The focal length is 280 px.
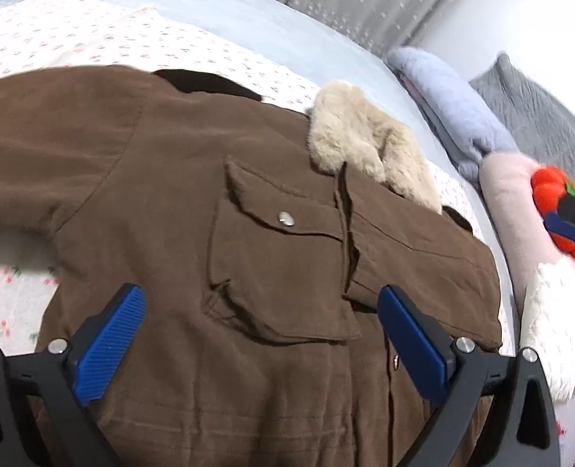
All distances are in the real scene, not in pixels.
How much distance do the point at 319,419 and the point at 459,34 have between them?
2578 millimetres

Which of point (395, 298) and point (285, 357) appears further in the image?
point (285, 357)

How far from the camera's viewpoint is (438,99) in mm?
790

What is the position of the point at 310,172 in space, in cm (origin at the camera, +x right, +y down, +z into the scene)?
(2.4, -6.3, 28.3)

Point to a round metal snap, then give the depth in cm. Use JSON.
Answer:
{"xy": [286, 219], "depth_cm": 22.4}

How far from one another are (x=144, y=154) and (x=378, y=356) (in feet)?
0.77

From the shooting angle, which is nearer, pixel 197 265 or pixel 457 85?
pixel 197 265

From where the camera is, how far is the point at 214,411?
12.7cm

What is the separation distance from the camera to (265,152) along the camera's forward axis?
25.5 cm

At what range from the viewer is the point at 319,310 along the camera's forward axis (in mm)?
190

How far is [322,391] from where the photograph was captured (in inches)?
6.54

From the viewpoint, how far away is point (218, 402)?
0.430ft

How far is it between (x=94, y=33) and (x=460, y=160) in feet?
3.17

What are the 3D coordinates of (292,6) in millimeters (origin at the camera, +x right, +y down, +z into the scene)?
(81, -1672, 1556)

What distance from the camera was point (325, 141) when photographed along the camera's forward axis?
30.1cm

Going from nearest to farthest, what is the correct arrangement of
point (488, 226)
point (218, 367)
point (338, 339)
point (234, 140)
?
point (218, 367)
point (338, 339)
point (234, 140)
point (488, 226)

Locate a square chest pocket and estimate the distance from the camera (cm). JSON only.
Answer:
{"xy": [276, 257], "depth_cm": 19.8}

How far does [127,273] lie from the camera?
13.2cm

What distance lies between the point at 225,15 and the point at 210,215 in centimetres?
62.9
